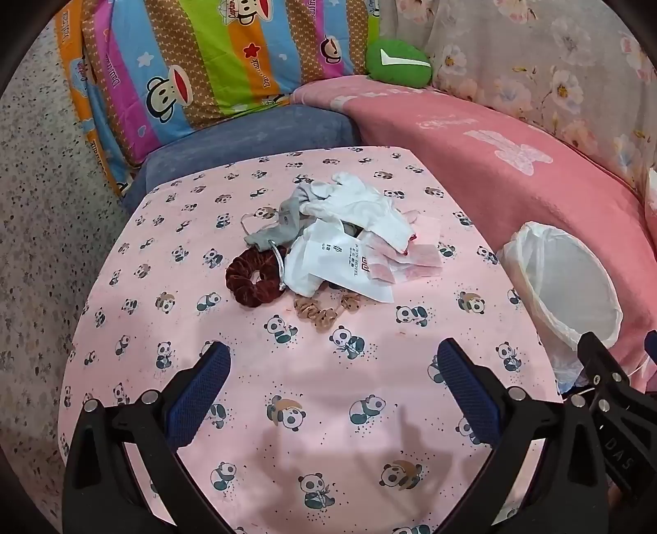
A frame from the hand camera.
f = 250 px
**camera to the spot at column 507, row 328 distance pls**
0.229 m

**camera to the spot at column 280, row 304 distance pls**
0.269 m

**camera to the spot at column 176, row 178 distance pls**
0.542 m

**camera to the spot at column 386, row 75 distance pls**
0.971 m

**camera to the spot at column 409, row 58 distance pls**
0.898 m

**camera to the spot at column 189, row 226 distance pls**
0.375 m

